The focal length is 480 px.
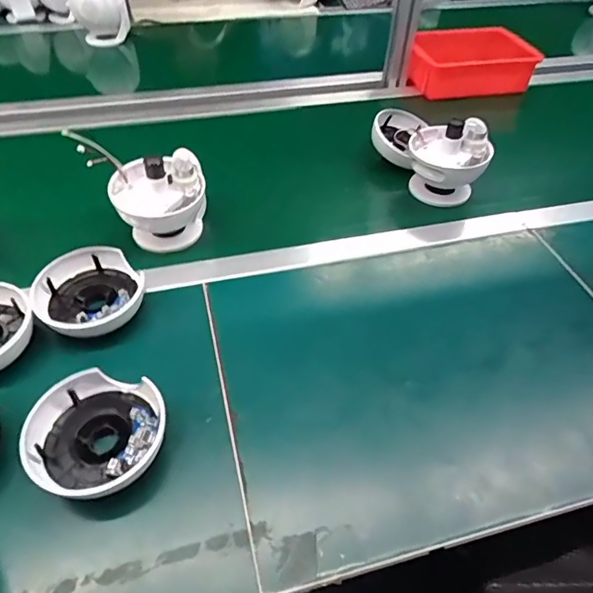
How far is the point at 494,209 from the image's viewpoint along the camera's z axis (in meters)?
0.742

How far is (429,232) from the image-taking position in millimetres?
676

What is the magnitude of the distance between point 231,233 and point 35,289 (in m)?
0.733

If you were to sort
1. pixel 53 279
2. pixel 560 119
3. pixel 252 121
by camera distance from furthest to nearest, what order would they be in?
pixel 560 119 > pixel 252 121 > pixel 53 279

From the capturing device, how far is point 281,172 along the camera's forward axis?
3.563 feet

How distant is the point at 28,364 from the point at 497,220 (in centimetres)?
63.1

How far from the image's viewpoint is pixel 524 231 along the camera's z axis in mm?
678

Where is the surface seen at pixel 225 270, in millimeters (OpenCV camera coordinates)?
(-90, -33, 607)

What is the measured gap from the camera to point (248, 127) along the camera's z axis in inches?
38.07

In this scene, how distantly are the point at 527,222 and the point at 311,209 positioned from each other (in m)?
0.575

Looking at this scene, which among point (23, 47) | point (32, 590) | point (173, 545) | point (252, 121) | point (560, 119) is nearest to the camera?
point (32, 590)

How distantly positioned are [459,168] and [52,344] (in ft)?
1.844

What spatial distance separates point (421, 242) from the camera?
66.1 centimetres

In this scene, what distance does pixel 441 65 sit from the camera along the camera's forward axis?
93.6 centimetres

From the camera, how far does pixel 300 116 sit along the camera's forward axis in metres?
0.947

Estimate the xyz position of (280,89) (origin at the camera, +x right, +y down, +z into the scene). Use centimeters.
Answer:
(-3.3, -43.1, 99.8)

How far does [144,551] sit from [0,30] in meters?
1.208

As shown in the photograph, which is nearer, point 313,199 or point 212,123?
point 212,123

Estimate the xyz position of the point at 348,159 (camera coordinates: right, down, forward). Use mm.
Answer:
(109, -290, 1015)

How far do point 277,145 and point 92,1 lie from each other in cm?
47.6

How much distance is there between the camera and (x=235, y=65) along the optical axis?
146.2 centimetres

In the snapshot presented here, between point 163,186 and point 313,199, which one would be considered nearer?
point 163,186

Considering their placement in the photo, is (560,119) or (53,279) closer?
(53,279)
